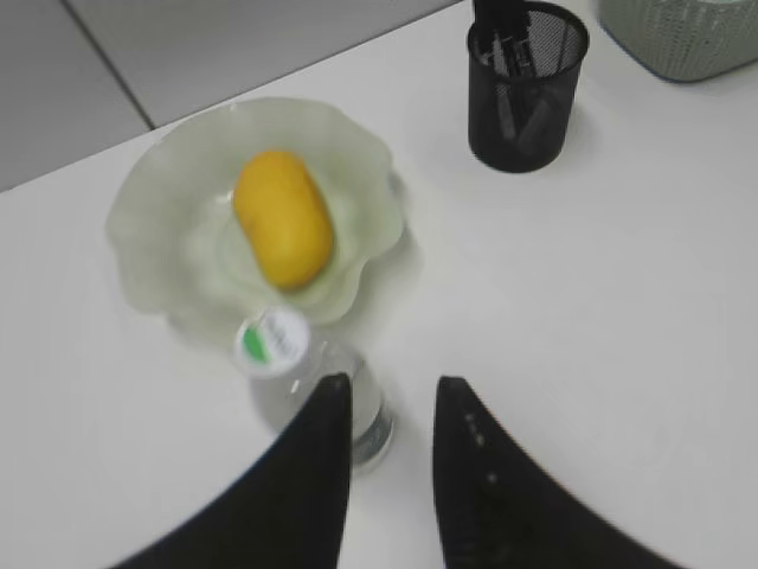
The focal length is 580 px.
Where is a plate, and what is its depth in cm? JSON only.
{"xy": [187, 267], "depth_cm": 44.1}
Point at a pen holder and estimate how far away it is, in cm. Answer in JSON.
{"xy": [519, 109], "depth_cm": 39.9}
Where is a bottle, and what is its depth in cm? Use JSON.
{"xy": [282, 355], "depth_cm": 22.5}
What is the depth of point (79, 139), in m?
0.508
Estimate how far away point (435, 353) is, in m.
0.394
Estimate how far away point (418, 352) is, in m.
0.396
